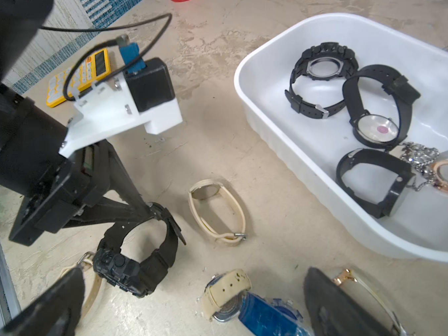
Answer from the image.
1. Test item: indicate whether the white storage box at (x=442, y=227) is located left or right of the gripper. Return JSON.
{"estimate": "right"}
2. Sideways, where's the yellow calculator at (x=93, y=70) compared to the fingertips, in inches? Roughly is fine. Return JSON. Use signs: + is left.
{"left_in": 8}
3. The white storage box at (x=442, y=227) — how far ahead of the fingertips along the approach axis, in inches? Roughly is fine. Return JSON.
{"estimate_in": 3}
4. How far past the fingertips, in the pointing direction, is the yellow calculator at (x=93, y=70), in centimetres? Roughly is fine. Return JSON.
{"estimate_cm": 40}
